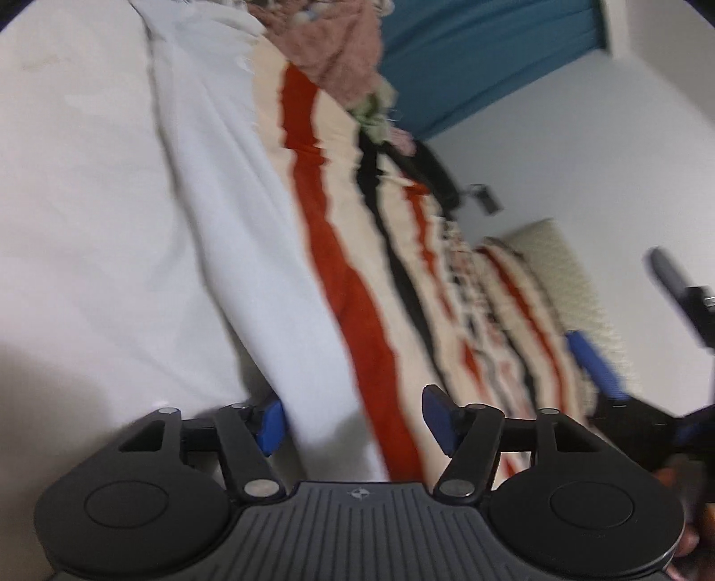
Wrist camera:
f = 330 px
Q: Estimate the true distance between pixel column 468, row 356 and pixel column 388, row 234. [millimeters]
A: About 247mm.
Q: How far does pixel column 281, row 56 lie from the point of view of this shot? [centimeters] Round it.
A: Approximately 45cm.
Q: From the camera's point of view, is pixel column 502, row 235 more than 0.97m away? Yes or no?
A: yes
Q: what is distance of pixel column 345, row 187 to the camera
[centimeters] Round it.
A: Somewhere near 46cm.
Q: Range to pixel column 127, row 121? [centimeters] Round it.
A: The depth is 13cm.
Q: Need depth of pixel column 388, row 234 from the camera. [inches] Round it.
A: Around 21in.
